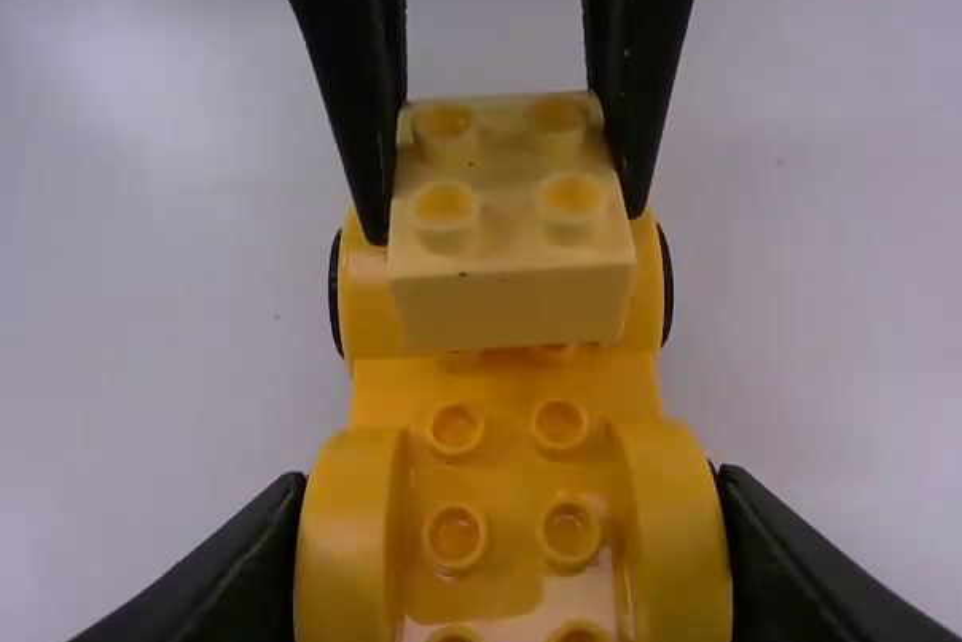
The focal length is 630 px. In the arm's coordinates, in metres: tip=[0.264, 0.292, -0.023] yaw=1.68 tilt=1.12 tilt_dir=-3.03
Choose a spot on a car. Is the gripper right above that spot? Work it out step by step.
Car: at (510, 481)
Where the gripper would land: (516, 507)
Gap right in the picture: about -0.001 m
Gap up in the picture: about 0.003 m
Picture right, in the arm's axes = (cos(yaw), sin(yaw)) = (cos(1.68), sin(1.68)) = (-0.109, 0.994)
Picture up, in the arm's axes = (-sin(yaw), cos(yaw)) = (-0.994, -0.109)
Move = gap right * picture right + gap up * picture up = -0.001 * (-0.109, 0.994) + 0.003 * (-0.994, -0.109) = (-0.003, -0.001) m
Goal = tip + move = (0.264, 0.292) + (-0.003, -0.001) = (0.261, 0.291) m
Length of the move = sqrt((-0.003)^2 + (-0.001)^2) = 0.003 m
Lined up (within 0.02 m)? 0.003 < 0.02, so yes
